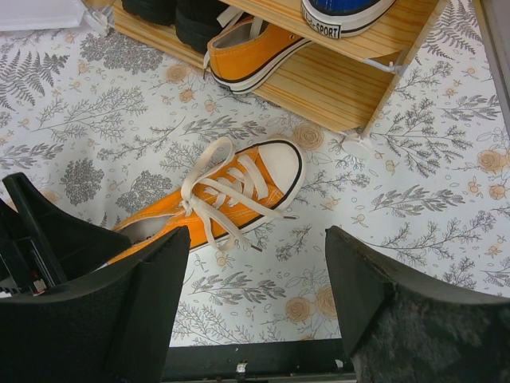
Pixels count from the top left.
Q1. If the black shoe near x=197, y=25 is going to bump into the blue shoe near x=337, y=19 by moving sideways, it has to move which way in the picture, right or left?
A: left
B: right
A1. B: right

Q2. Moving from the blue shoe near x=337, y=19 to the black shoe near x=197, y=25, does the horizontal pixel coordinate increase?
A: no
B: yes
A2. A: no

